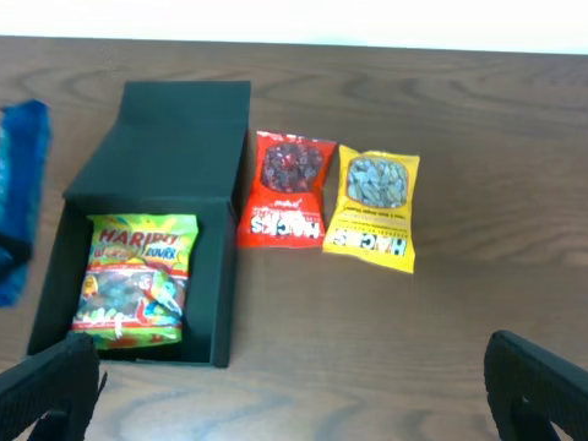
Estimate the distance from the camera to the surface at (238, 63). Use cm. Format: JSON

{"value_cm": 63.6}

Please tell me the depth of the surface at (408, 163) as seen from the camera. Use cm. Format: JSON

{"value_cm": 54.3}

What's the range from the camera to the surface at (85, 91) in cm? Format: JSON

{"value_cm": 61.8}

